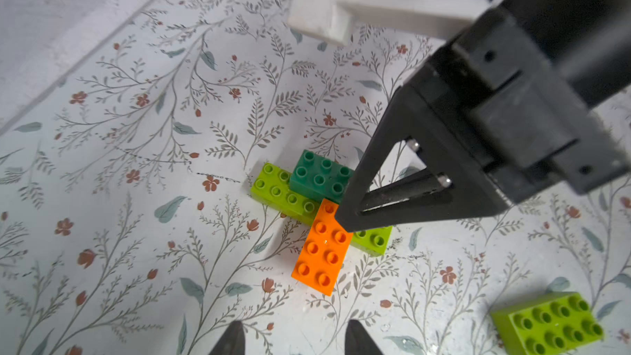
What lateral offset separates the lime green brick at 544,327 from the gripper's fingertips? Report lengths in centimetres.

Roughly 18.7cm right for the lime green brick at 544,327.

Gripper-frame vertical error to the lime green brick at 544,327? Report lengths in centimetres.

The gripper's vertical error to the lime green brick at 544,327, expressed in its own frame, is 7.2cm down.

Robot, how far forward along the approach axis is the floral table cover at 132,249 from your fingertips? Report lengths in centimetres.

Still 11.2cm.

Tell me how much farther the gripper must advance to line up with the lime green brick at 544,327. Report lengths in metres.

0.054m ahead.

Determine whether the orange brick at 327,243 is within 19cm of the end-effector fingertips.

Yes

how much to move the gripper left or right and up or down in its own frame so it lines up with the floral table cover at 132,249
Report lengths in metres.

To line the gripper up with the floral table cover at 132,249 in its own frame, it should move 0.154m left and 0.048m down.

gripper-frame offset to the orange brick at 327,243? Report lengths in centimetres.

In the end effector's own frame, reaching the orange brick at 327,243 takes a move of 2.2cm right, 2.1cm down and 8.4cm forward.

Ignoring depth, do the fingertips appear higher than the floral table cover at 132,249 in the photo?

No.

